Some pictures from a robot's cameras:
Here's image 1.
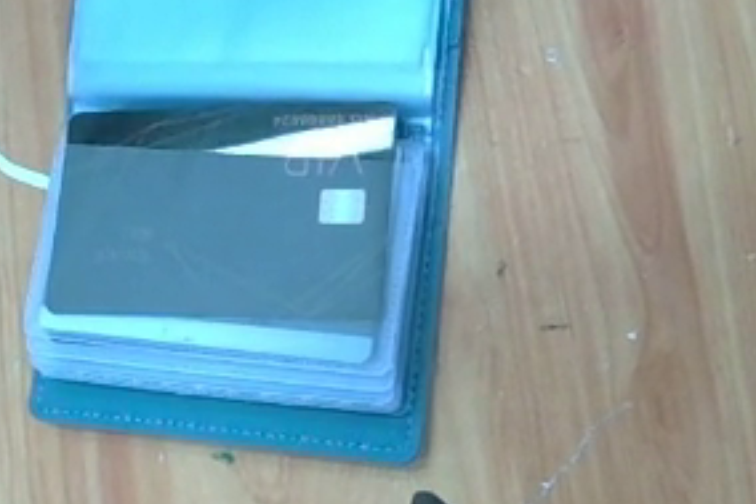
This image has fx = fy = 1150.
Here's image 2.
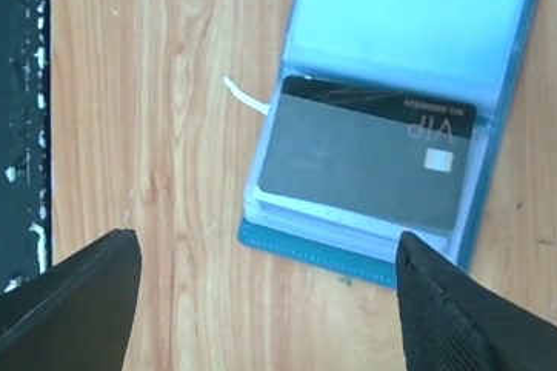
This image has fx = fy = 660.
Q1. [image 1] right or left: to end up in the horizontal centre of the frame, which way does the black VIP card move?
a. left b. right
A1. b

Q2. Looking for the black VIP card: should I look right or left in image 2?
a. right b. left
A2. a

